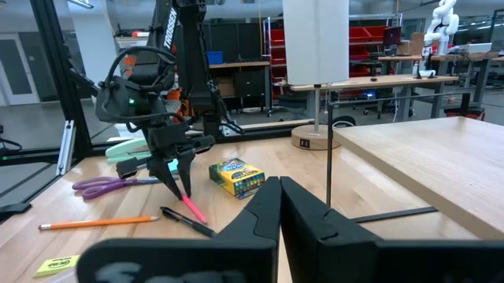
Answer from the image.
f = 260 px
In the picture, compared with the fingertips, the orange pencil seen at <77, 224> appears lower.
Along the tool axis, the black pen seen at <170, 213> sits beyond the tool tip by 25.1cm.
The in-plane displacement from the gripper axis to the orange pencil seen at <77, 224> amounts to 28.8cm left and 20.5cm down.
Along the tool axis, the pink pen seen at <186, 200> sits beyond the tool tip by 28.8cm.
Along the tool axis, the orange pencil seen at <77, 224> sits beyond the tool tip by 23.2cm.
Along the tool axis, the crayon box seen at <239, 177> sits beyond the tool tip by 32.6cm.
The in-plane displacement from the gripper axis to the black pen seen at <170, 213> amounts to 14.5cm left and 19.7cm down.
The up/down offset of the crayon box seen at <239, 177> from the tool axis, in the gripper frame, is 17.1cm down.
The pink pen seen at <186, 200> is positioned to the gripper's left.
